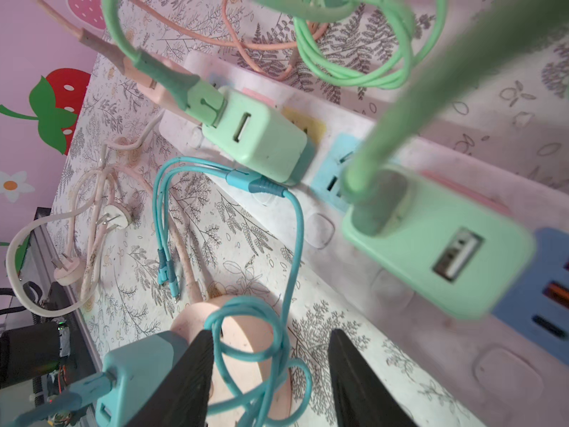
Asked to hand over the right-hand one of the two as seen in the picture, which would you give, the white power strip at pixel 515,386 or the teal cube plug at pixel 254,134? Answer in JSON. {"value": "the white power strip"}
With x counting up from the image's left edge, would assigning the teal cube plug at pixel 254,134's x to the white power strip at pixel 515,386 by mistake give an x that is too small or too large? Answer in JSON. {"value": "too small"}
Suppose you stand behind the camera facing the same way. Which shoulder, left or right, is the green charger at pixel 453,248 closer to? Answer in JSON. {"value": "right"}
To look directly at the green charger at pixel 453,248, should a person facing the camera head-on turn right or left? Answer in JSON. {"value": "left"}
If a loop walks image rows from top to bottom, which of the teal cube plug at pixel 254,134 or the green charger at pixel 453,248 does it hit last? Answer in JSON. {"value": "the green charger"}
